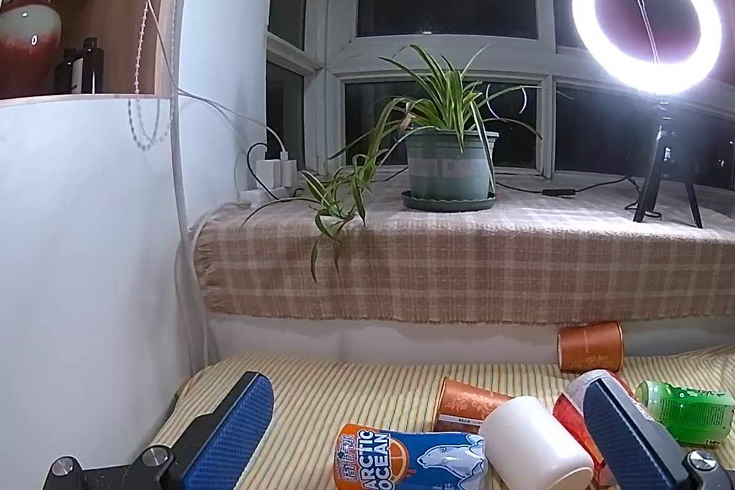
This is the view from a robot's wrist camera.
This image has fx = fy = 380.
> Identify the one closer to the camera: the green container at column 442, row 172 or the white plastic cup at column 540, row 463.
white plastic cup
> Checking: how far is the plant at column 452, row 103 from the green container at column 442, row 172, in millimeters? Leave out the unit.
104
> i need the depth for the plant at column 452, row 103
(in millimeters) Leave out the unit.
506
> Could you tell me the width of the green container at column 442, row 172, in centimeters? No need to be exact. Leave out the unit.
12
